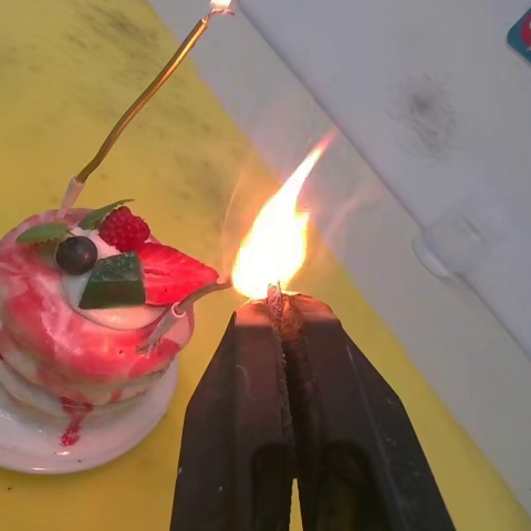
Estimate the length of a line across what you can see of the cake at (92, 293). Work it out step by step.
True span ≈ 8.7 cm
Edges: (13, 399), (145, 223)
Span in pixels = √((145 − 13)² + (399 − 223)²) = 220 px
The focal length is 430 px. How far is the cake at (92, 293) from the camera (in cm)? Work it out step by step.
Depth = focal length × true span ÷ span in pixels = 430 × 8.7 ÷ 220 = 17.0 cm
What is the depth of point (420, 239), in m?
0.55
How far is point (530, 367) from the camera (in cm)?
52.7
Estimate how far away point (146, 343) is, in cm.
16.4
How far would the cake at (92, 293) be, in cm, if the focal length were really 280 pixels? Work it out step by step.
Depth = focal length × true span ÷ span in pixels = 280 × 8.7 ÷ 220 = 11.1 cm
